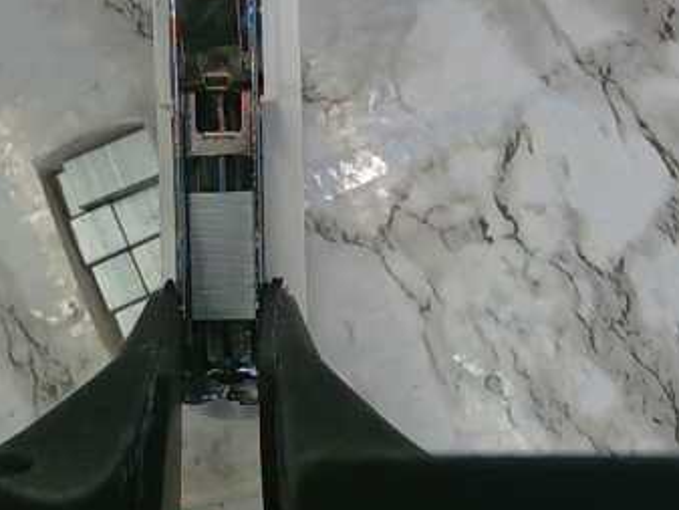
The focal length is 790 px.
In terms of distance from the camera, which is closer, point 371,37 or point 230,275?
point 230,275

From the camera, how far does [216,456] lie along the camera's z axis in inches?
7.69

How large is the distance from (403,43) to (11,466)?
0.516 ft

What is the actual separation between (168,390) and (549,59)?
0.143m

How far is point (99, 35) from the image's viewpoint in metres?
0.202

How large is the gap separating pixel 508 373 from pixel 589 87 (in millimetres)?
74

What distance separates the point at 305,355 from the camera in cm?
11.2

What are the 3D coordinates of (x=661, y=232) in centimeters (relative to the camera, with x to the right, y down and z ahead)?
(7.8, -0.6, 20.0)

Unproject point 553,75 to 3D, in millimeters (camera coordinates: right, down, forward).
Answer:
(53, -45, 203)

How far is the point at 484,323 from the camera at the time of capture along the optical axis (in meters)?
0.198

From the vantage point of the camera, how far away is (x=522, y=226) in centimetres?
20.0

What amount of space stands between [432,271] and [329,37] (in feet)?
0.213

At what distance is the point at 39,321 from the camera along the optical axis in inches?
7.76

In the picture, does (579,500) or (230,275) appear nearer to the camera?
(579,500)

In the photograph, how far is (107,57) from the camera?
0.202 metres

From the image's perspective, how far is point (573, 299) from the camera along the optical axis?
19.9 centimetres

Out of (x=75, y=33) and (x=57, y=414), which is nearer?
(x=57, y=414)
